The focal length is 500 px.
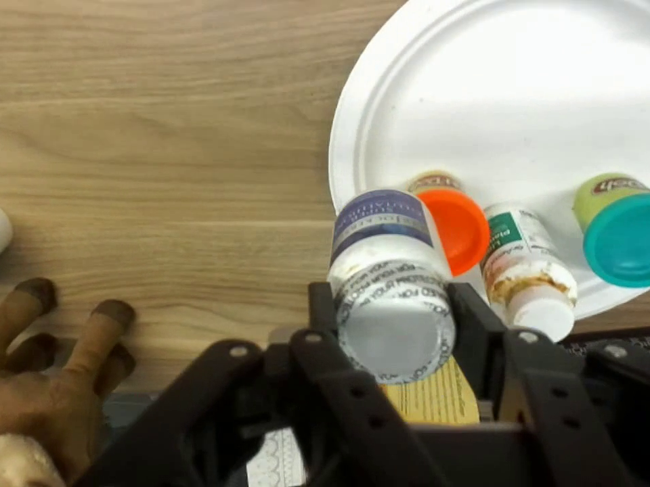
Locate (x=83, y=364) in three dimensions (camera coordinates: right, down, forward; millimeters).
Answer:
(-171, 85, 343)

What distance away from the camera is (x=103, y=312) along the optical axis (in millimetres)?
377

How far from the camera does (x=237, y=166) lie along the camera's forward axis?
0.324m

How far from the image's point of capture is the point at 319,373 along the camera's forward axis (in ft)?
0.352

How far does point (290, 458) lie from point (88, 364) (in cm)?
15.6

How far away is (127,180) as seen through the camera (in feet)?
1.115

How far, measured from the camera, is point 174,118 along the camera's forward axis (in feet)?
1.031

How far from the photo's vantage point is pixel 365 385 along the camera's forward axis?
0.326 ft

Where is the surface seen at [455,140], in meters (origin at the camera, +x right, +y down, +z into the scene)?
(0.077, -0.061, 0.298)

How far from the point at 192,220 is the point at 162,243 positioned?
3.3 cm

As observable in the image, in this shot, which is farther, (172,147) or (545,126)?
(172,147)

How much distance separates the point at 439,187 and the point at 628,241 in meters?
0.097

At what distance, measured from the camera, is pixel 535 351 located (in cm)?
12.2

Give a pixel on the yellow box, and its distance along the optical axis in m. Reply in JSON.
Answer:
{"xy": [438, 396], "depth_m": 0.327}

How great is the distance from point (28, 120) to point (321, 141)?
20.0 centimetres

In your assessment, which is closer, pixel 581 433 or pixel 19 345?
pixel 581 433

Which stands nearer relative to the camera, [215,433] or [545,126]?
[215,433]

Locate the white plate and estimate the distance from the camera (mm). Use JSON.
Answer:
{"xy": [544, 95], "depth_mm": 280}

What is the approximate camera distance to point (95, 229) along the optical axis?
0.363 meters
